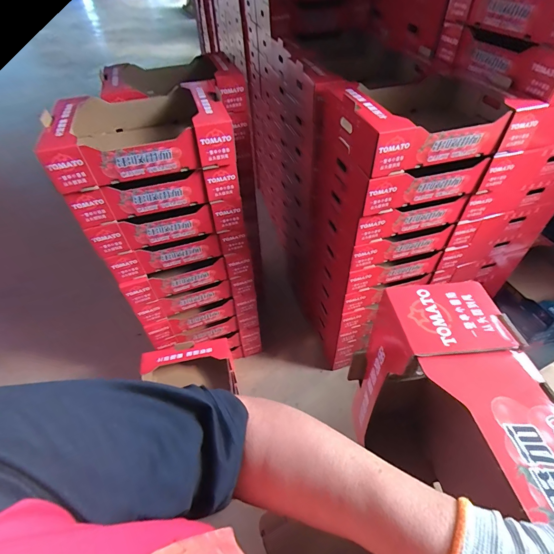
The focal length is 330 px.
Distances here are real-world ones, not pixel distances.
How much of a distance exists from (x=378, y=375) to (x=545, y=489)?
17.2 centimetres

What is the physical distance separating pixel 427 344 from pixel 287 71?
114.3cm

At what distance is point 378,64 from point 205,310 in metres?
1.07

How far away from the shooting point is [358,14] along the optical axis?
137.8 centimetres

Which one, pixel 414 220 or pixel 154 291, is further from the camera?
pixel 154 291

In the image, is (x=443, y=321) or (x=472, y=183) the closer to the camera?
(x=443, y=321)

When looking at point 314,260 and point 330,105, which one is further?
point 314,260

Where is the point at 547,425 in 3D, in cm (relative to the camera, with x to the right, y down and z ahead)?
(19.9, 10.9, 24.1)

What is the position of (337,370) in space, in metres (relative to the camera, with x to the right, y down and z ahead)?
(0.256, 0.399, 1.388)

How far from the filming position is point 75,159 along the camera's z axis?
65.6cm

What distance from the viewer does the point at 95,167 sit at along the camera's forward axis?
26.98 inches

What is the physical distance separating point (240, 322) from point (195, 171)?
65.5 centimetres

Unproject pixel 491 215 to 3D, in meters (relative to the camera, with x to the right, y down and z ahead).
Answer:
(0.616, -0.175, 0.938)

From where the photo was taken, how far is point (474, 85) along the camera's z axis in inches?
31.91

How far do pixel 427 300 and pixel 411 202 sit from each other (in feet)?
1.81

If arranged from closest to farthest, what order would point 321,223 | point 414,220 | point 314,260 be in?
1. point 414,220
2. point 321,223
3. point 314,260

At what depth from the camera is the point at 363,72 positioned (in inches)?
46.42

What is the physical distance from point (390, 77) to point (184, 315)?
113.0 centimetres

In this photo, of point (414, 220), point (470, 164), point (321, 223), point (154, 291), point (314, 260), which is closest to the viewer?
point (470, 164)

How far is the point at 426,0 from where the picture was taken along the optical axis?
1.04 meters

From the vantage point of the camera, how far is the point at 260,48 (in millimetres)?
1549

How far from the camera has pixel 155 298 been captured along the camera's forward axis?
1025 millimetres

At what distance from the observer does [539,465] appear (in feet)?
0.73
